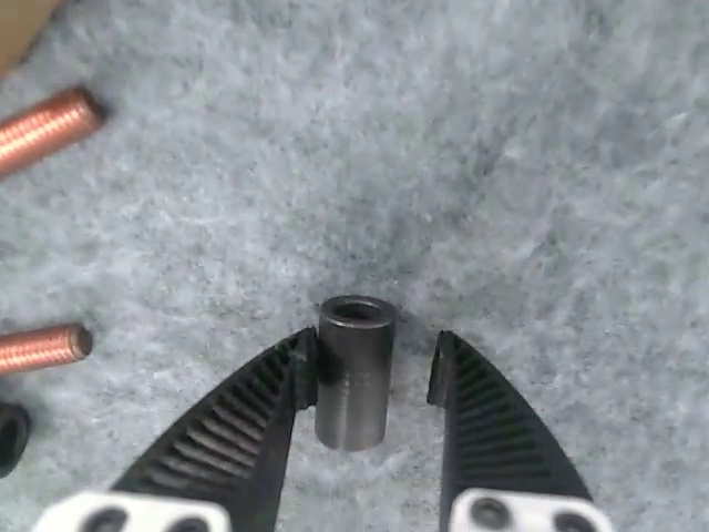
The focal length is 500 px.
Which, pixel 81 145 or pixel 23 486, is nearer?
pixel 81 145

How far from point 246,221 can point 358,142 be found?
3.3 centimetres

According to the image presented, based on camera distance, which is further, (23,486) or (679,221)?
(23,486)

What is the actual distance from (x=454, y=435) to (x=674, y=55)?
0.09 m

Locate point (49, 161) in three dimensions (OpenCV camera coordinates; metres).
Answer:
(-0.073, -0.024, 0.115)

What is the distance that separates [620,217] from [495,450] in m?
0.07

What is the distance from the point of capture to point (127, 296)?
0.411ft

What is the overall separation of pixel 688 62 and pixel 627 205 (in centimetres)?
3.3

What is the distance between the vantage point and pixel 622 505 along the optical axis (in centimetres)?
15.1

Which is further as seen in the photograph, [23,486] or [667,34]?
[23,486]

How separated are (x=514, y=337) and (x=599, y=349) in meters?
0.02

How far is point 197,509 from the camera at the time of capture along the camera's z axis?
0.07 metres

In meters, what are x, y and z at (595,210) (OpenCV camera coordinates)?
(0.055, -0.013, 0.120)

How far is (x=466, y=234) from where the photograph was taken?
0.12m

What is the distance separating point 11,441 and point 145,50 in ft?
0.34

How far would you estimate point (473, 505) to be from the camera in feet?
0.25

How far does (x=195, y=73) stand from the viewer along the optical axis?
110mm

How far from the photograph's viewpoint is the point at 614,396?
137 millimetres

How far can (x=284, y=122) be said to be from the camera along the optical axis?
0.11 m

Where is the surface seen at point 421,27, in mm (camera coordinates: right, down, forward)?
(12, -51, 108)

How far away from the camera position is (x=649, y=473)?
14.7 centimetres
